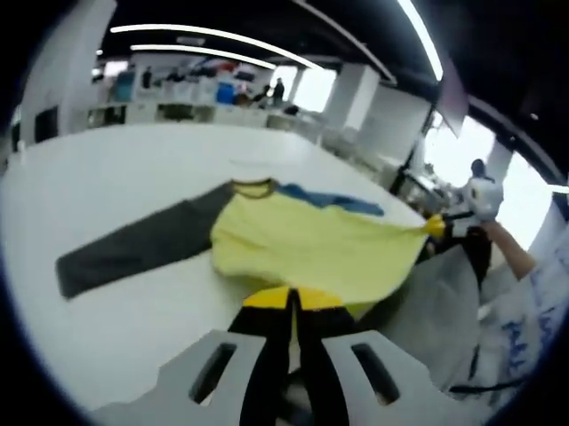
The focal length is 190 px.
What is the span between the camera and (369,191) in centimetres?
82.1

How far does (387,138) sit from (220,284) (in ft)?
16.619

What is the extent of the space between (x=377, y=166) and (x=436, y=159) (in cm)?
161.4

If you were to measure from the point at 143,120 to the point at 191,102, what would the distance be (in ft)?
2.115

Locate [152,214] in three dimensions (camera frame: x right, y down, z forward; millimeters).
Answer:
(-273, 13, 299)

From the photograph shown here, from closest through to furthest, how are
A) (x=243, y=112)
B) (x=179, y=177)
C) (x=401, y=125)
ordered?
(x=179, y=177), (x=243, y=112), (x=401, y=125)

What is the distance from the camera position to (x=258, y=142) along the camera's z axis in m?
0.916

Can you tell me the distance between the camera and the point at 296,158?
0.871 m

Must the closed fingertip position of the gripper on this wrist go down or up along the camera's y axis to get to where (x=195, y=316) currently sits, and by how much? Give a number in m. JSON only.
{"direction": "down", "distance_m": 0.089}

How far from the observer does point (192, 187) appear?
0.421m

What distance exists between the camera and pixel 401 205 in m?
0.826

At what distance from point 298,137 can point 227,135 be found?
2.061 feet

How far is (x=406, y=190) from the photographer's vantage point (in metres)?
2.186

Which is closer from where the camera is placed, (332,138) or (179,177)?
(179,177)

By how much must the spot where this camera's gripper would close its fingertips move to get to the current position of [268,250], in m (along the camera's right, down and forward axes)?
(-0.039, 0.026, 0.204)

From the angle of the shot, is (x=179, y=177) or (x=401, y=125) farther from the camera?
(x=401, y=125)

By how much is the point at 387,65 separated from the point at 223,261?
503.1 centimetres

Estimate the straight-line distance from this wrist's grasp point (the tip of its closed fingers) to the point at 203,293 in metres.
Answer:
0.171

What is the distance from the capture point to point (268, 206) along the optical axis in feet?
1.493

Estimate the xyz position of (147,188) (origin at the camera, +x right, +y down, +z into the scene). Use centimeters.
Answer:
(-34.4, -4.5, 35.5)

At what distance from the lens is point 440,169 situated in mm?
3041

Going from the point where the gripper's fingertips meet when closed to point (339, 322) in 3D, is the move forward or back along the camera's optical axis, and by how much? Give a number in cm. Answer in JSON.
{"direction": "back", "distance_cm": 5.4}

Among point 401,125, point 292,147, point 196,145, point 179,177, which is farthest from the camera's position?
point 401,125

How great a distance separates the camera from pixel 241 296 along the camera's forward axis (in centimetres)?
24.0

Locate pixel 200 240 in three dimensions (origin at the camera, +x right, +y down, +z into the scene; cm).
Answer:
(-15.7, 5.8, 29.8)

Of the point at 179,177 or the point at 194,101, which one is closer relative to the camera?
the point at 179,177

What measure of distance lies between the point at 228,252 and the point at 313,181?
46.7 centimetres
